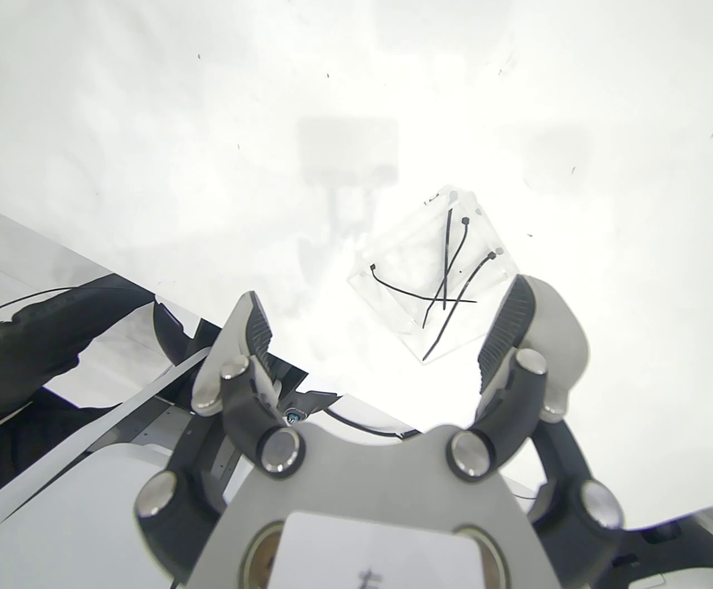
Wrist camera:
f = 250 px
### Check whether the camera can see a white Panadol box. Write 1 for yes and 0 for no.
0

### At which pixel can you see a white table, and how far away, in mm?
(166,139), 172 mm

